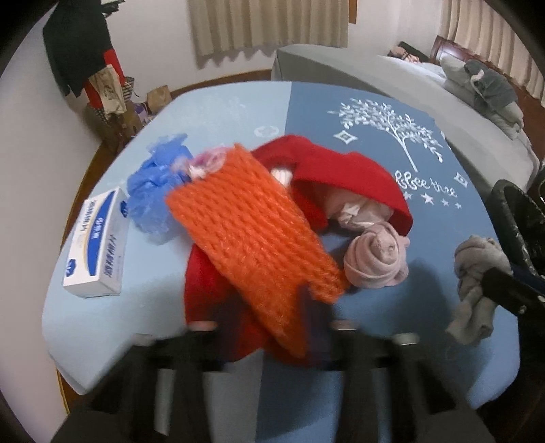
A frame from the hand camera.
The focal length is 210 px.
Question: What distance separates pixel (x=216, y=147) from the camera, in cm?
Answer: Somewhere near 24.0 cm.

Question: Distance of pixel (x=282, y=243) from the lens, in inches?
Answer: Depth: 4.6 in.

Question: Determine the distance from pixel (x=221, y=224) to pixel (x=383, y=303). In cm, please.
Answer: ~12.5 cm

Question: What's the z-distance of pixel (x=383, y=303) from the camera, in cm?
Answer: I'd estimate 13.2 cm.

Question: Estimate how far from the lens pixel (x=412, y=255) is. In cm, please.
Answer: Somewhere near 15.1 cm.

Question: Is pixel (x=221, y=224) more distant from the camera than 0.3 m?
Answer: nope

